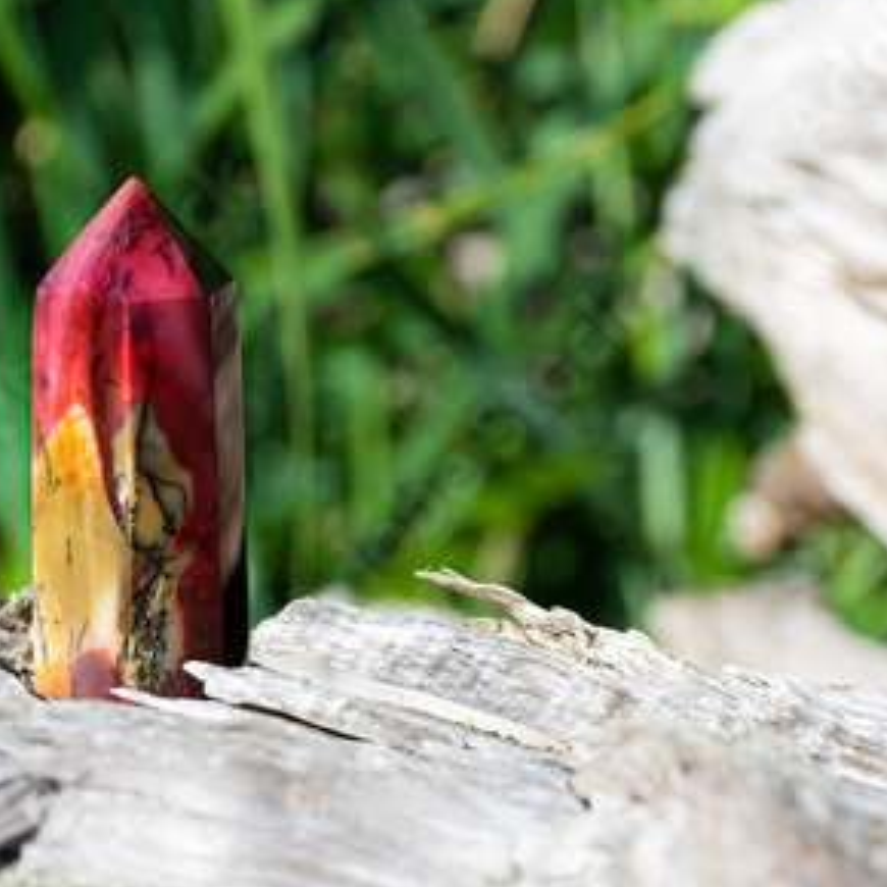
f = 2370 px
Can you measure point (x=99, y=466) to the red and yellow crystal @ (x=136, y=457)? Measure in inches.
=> approximately 0.2 in
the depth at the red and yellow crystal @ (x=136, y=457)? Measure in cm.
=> approximately 33.7 cm
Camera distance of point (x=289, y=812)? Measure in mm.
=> approximately 304 mm
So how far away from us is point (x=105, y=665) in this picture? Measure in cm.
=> approximately 34.5 cm
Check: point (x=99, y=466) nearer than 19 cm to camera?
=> no
